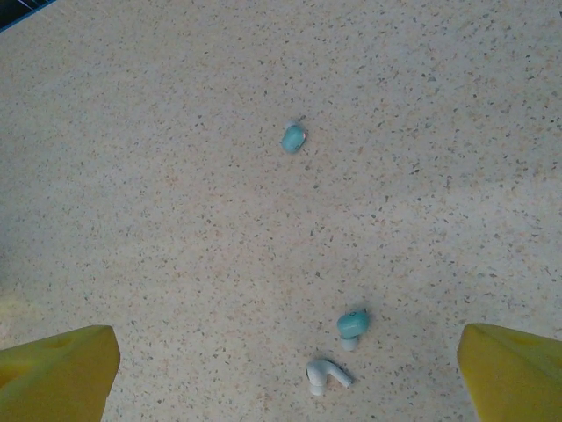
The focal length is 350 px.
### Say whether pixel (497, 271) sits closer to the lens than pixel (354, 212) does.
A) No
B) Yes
B)

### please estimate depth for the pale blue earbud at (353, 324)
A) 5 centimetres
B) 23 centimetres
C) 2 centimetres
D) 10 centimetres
B)

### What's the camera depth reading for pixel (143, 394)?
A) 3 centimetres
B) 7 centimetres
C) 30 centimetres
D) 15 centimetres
C)

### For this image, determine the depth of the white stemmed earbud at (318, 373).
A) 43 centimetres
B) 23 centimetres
B)

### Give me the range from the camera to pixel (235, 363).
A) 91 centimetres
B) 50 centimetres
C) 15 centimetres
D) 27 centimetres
D)

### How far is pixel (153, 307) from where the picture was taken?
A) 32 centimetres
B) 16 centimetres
A)

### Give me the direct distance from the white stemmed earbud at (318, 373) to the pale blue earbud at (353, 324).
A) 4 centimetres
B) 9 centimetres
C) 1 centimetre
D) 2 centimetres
A)

